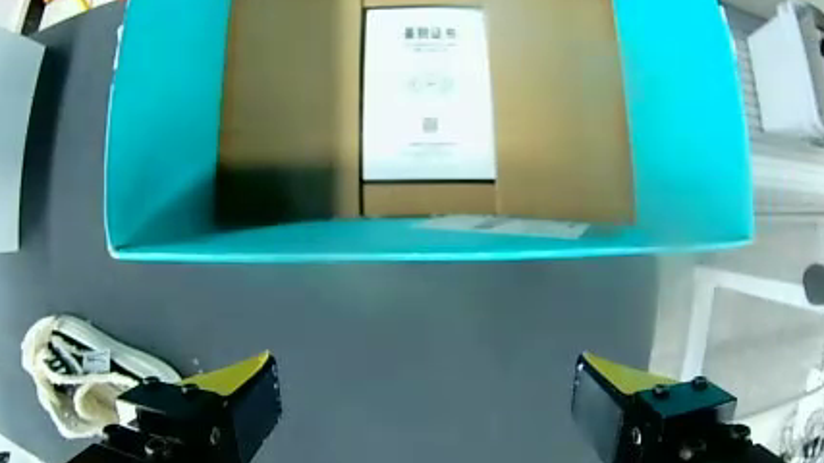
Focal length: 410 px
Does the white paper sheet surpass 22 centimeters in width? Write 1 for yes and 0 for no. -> 0
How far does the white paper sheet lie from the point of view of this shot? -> 35 centimeters
